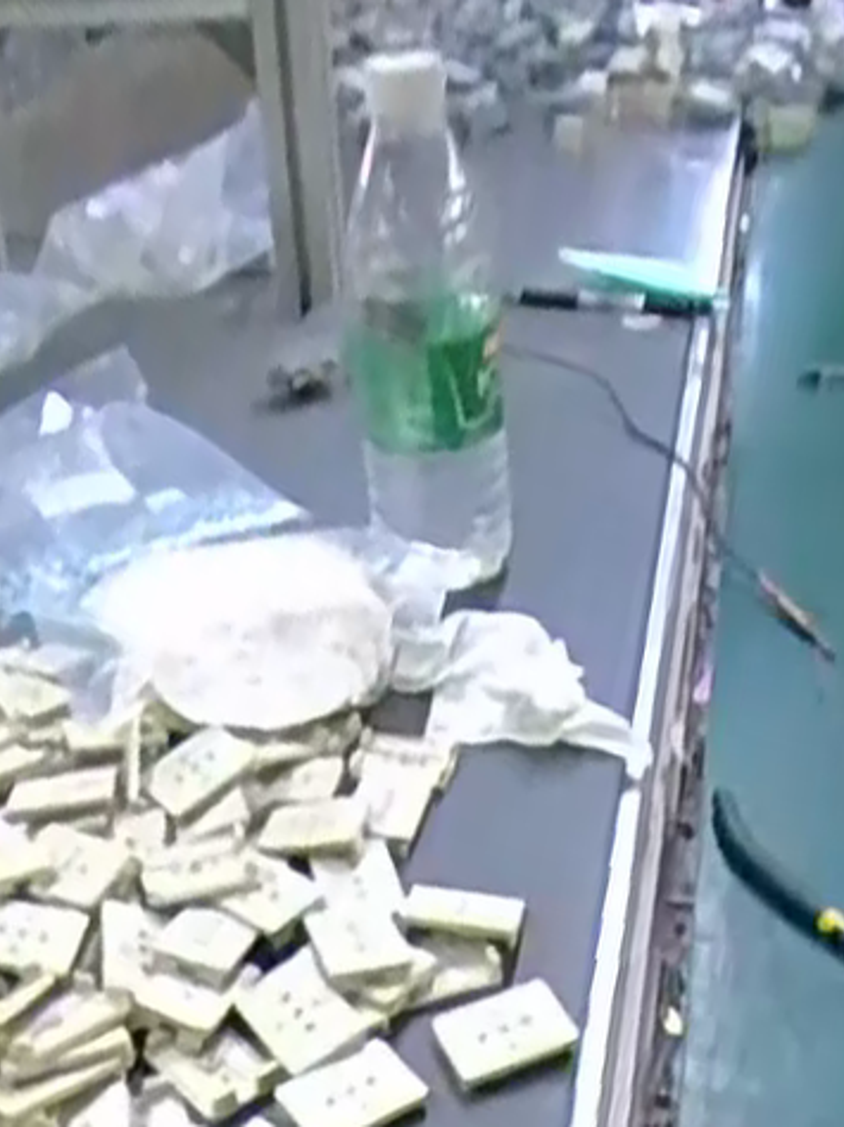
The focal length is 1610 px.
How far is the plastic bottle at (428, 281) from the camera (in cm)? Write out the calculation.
Edges: (404, 51), (435, 548)
Physical size ≈ 21.0 cm
Apparent size = √((435 - 404)² + (548 - 51)²) = 498 px
Distance from the camera = focal length × physical size / apparent size = 1610 × 21.0 / 498 = 67.9 cm
